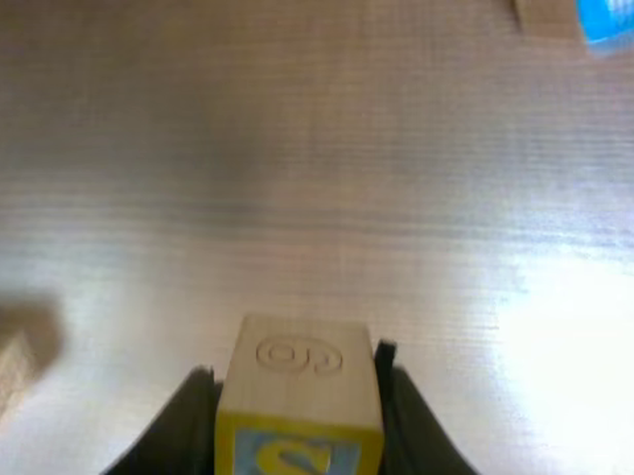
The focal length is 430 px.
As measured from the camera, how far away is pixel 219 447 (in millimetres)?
61

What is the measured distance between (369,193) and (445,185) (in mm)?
23

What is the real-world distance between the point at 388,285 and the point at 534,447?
0.101m

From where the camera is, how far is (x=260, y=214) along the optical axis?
140 mm

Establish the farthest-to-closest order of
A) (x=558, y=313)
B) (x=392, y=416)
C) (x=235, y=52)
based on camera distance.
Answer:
1. (x=558, y=313)
2. (x=235, y=52)
3. (x=392, y=416)

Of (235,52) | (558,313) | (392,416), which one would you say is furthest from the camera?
(558,313)

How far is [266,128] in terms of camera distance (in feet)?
0.417

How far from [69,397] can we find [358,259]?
0.149m

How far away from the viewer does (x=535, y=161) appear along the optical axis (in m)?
0.130

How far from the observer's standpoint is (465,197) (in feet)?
0.443

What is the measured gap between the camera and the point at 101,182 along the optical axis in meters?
0.136

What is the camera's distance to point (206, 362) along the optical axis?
0.171 meters

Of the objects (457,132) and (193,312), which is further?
(193,312)

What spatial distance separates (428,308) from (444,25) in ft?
0.294

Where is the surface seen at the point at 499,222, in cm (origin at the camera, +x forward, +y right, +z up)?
(13.9, 5.6, 0.5)

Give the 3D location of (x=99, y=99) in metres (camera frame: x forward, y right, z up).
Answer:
(0.124, -0.066, 0.042)

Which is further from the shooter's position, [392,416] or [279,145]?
[279,145]

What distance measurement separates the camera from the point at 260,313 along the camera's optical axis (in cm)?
15.8

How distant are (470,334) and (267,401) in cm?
11.1

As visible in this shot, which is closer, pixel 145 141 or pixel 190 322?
pixel 145 141

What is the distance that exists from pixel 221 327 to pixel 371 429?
0.107m

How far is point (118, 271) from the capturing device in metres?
0.152

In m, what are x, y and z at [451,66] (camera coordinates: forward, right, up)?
(0.118, 0.035, 0.046)
